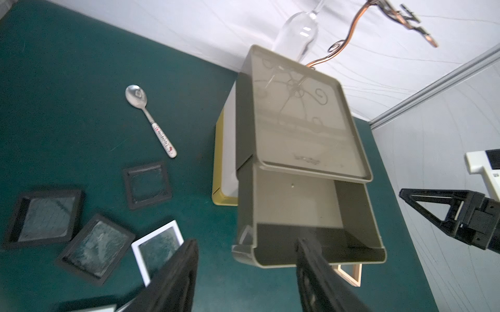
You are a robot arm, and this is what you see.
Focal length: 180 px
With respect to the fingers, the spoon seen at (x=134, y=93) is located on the left.
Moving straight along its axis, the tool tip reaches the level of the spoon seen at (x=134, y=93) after 32.3 cm.
